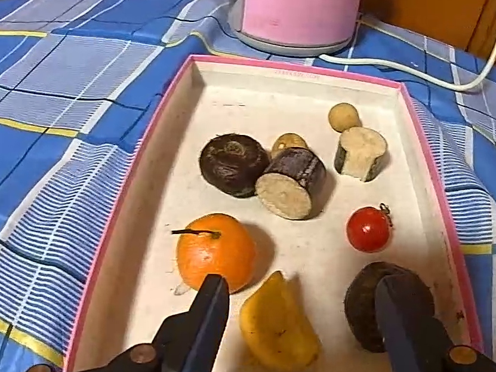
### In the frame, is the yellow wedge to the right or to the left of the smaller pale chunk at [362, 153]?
left

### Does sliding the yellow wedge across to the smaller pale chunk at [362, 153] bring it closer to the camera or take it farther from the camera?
farther

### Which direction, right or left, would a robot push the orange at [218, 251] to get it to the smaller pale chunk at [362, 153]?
right

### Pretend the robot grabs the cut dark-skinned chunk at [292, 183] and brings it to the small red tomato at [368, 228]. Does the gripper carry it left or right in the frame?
right

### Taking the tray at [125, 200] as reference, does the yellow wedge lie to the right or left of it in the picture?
right

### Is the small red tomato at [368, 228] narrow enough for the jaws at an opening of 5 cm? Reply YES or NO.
YES

